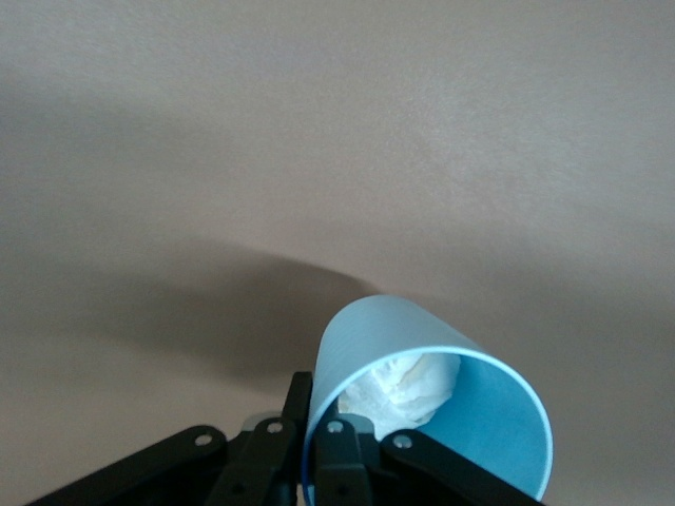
Input: How far does the camera sit from the point at (359, 431)? Answer in cm.
Output: about 12cm
Input: nearer the camera? the point at (393, 179) or the point at (501, 354)
Output: the point at (393, 179)
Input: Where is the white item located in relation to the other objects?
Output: The white crumpled item is inside the light blue cup.
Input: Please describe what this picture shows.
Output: The picture shows a black gripper at a light blue cup containing a white crumpled item, against a plain greyish-beige surface.
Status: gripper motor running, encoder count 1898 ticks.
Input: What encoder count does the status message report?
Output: The reported encoder count is 1898 ticks.
Input: How much distance separates the camera from the white wad seen at (406, 381)? Answer in cm.
Output: about 18cm
Input: What depth would a depth sensor at the camera report for the cup seen at (369, 337)? Answer in cm.
Output: about 14cm
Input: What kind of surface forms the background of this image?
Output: A plain, greyish-beige surface.
